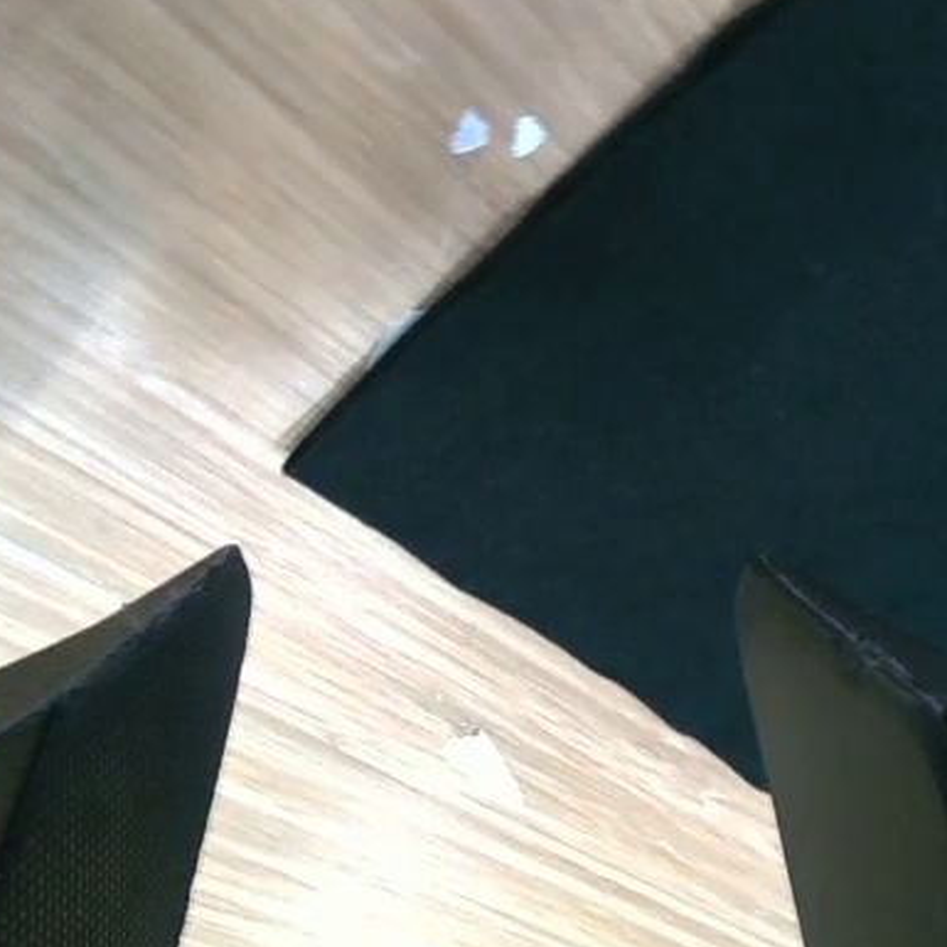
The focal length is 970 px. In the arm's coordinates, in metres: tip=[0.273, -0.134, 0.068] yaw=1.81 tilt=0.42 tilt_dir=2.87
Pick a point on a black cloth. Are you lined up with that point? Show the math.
Black cloth: at (916, 311)
Where the gripper would land: (441, 420)
Gap right in the image: about 0.103 m
Gap up in the image: about 0.018 m
Image right, in the arm's axes = (cos(yaw), sin(yaw)) = (cos(1.81), sin(1.81)) = (-0.237, 0.972)
Image up, in the arm's axes = (-sin(yaw), cos(yaw)) = (-0.972, -0.237)
Move = gap right * image right + gap up * image up = 0.103 * (-0.237, 0.972) + 0.018 * (-0.972, -0.237) = (-0.042, 0.096) m
Target = tip + move = (0.273, -0.134) + (-0.042, 0.096) = (0.231, -0.038) m
Distance to move = sqrt((-0.042)^2 + 0.096^2) = 0.105 m
Lined up (within 0.02 m)? 0.105 >= 0.02, so no
